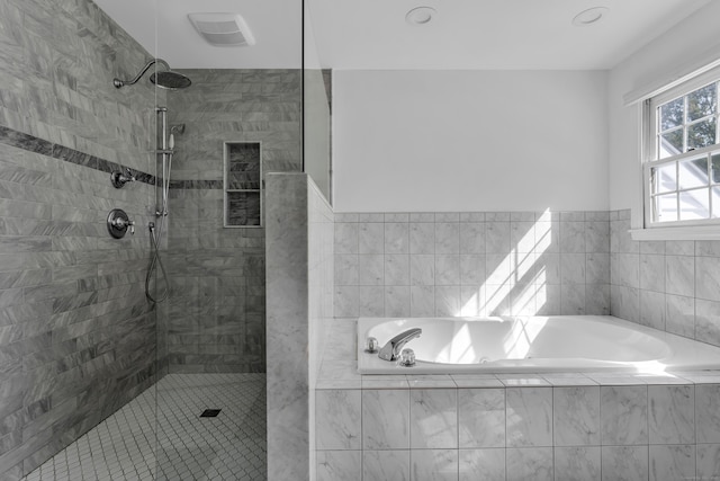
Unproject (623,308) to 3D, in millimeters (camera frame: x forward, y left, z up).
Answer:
(2830, -1874, -480)

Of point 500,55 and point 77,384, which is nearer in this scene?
point 77,384

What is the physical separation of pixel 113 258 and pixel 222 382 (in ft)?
3.45

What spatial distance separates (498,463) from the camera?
5.24ft

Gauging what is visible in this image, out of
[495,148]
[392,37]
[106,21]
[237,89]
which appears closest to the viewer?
[237,89]

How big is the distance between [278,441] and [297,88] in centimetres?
135

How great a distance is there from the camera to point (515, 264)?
9.66 feet

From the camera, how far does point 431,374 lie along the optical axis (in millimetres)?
1727

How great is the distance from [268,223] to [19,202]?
1176mm

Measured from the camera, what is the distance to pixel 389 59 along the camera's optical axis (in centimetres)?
279

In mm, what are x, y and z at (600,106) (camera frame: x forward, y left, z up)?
(2982, -1798, 1002)

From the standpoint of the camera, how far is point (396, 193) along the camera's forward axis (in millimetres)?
2947

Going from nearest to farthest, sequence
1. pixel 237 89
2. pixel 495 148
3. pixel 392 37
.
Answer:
pixel 237 89 < pixel 392 37 < pixel 495 148

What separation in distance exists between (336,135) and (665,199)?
7.25 ft

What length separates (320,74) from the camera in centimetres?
240

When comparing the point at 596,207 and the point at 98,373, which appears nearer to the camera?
the point at 98,373

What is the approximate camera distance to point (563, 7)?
2188mm

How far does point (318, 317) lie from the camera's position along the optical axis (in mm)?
1913

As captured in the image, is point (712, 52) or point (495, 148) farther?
point (495, 148)

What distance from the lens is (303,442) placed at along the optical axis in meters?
1.48

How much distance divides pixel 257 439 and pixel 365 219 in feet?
5.58

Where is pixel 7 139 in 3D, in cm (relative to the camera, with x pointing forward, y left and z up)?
(169, 150, 43)

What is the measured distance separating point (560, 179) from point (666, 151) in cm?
64
